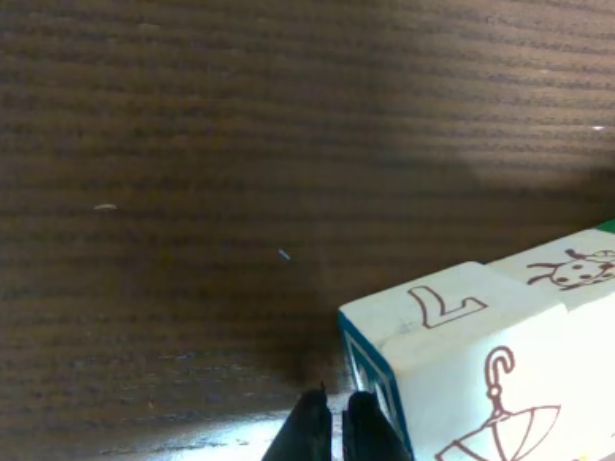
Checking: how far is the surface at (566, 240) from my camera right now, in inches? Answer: It's 4.3 in away.
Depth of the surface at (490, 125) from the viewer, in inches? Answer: Around 4.1 in.
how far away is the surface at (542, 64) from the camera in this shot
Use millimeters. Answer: 104 mm, roughly.
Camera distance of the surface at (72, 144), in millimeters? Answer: Maybe 85 mm.
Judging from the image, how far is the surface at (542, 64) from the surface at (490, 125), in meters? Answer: That's roughly 0.018 m.
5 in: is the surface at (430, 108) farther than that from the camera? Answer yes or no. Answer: No
